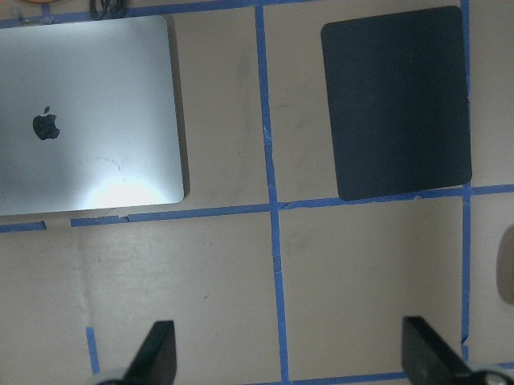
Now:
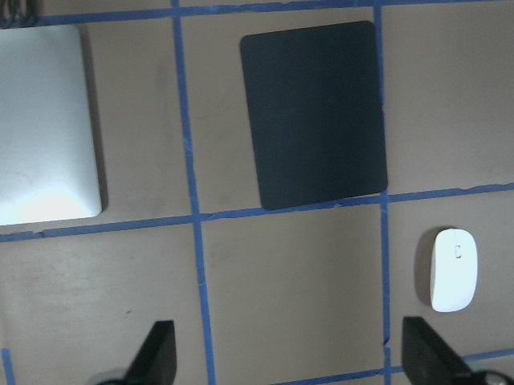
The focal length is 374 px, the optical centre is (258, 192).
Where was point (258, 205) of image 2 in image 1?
[335, 195]
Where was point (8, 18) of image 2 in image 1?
[100, 11]
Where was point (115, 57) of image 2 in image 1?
[200, 47]
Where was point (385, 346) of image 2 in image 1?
[463, 344]
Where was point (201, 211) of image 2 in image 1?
[278, 199]
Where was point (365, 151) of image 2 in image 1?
[448, 141]
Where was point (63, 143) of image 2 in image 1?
[149, 131]
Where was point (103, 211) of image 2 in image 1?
[185, 197]
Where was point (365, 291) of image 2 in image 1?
[444, 286]
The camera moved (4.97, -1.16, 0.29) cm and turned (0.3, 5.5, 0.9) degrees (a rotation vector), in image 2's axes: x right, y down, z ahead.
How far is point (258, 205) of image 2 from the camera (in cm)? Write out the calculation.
Match in image 1: (335, 195)
Lens distortion: small
With the camera's turn undone = (335, 195) rotated by (-0.3, -5.5, -0.9) degrees = (298, 196)
Shift in x = 298 - 258 = 40 px
Pixels from centre = 298 - 258 = 40 px
Depth = (focal length · move right - pixels from centre · move ahead) / shift = (374 · 4.97 - 40 · 0.29) / 40 = (1858.78 - 11.6) / 40 = 1847.18 / 40 = 46.2 cm
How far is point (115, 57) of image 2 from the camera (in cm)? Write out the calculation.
Match in image 1: (200, 47)
Lens distortion: small
With the camera's turn undone = (200, 47) rotated by (-0.3, -5.5, -0.9) degrees = (160, 48)
Shift in x = 160 - 115 = 45 px
Pixels from centre = 160 - 258 = -98 px
Depth = (focal length · move right - pixels from centre · move ahead) / shift = (374 · 4.97 - (-98) · 0.29) / 45 = (1858.78 - (-28.42)) / 45 = 1887.2 / 45 = 41.9 cm
